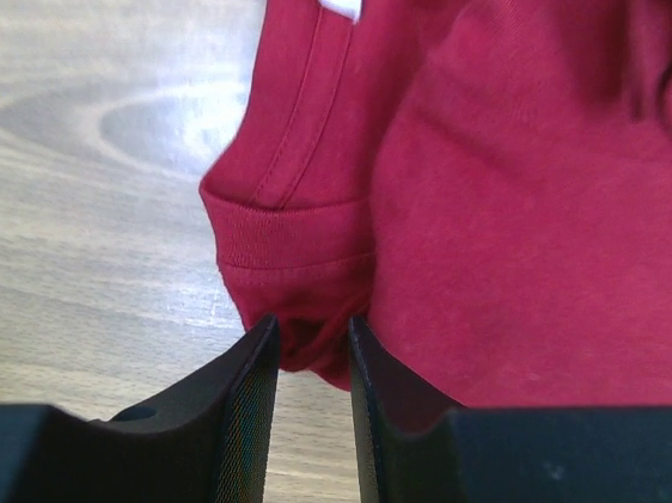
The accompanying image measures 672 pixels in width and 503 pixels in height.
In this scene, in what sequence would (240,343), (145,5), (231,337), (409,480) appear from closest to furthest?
1. (409,480)
2. (240,343)
3. (145,5)
4. (231,337)

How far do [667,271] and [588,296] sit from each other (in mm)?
24

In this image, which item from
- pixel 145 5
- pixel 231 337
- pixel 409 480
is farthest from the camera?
pixel 231 337

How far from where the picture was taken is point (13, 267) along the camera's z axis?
16.4cm

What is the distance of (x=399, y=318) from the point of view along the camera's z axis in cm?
15.1

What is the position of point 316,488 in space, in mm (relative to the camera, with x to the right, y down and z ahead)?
(-8, 92, 178)

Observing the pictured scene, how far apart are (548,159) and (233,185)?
0.315 feet

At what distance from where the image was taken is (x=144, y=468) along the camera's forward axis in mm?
48

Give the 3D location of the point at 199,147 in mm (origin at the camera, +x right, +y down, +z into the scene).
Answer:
(-44, -34, 152)

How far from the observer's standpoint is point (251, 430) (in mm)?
100

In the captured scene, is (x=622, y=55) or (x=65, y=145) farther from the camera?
(x=65, y=145)

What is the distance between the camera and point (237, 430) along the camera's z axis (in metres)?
0.085

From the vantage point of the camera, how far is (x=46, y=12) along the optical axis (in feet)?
0.475

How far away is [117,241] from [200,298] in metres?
0.034

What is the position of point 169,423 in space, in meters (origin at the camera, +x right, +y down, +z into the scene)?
(-0.024, 0.025, 0.067)

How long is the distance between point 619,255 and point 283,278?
0.104 meters

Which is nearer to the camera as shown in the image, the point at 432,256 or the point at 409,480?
the point at 409,480

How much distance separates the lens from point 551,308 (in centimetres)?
14.8

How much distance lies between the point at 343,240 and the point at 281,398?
6.5cm

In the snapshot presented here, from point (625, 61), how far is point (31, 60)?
0.178 metres

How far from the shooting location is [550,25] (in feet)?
0.429

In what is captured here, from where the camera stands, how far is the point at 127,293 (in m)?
0.164

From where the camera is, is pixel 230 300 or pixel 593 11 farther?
pixel 230 300
